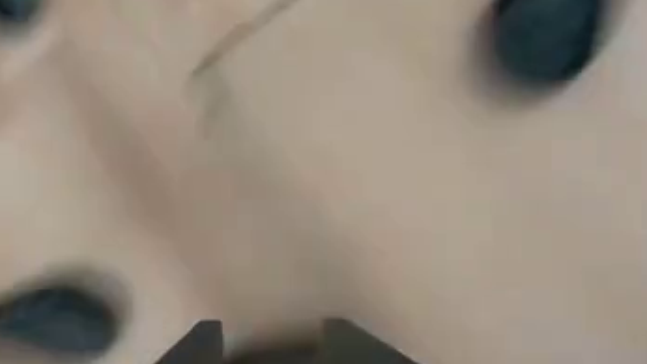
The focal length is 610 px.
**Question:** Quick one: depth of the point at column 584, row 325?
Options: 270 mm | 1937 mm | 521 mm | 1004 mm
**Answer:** 270 mm

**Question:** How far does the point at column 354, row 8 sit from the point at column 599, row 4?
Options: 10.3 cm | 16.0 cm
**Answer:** 10.3 cm

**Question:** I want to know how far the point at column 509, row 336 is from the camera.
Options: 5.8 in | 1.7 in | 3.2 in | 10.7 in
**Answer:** 10.7 in

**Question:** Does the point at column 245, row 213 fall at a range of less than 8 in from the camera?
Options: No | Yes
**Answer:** No

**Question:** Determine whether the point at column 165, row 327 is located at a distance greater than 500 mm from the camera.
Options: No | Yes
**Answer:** No

